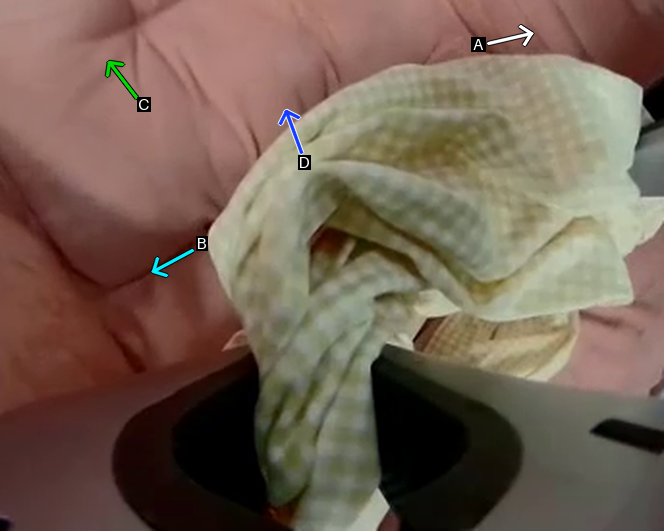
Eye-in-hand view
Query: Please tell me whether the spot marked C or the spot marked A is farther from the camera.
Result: The spot marked A.
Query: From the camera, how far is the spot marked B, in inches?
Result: Around 6.8 inches.
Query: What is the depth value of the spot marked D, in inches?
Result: Around 7.4 inches.
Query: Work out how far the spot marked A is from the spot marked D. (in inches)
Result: Around 8.5 inches.
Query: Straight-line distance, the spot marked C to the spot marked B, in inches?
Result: Around 5.1 inches.
